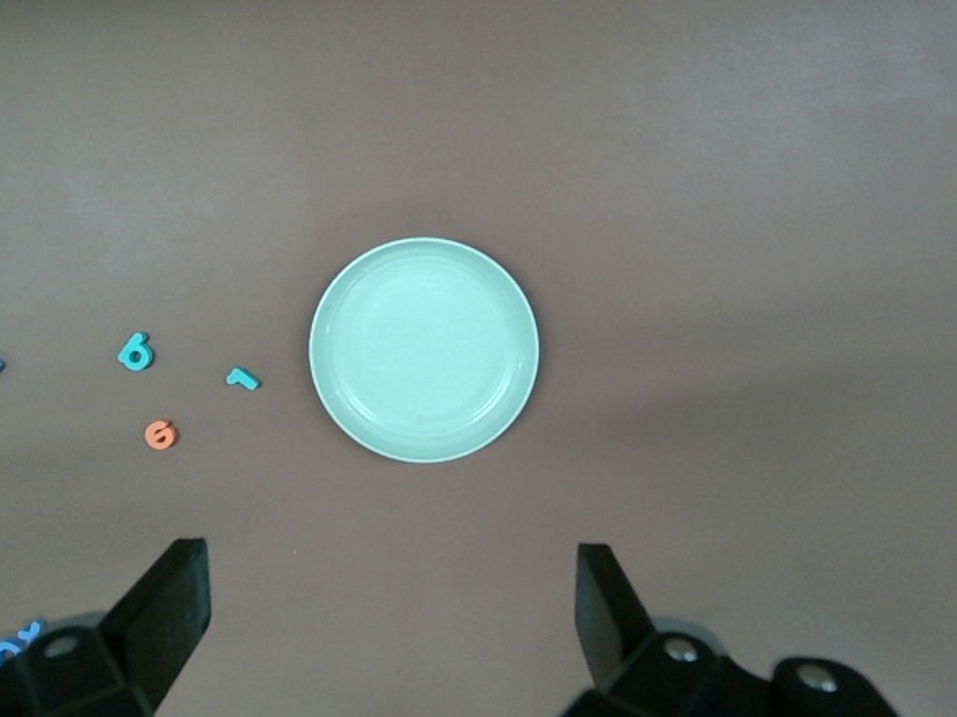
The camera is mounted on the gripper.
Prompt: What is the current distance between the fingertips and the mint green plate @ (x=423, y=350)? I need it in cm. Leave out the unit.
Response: 40.9

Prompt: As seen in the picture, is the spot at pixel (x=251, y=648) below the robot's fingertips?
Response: yes

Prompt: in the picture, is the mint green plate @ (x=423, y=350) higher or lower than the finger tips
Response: higher

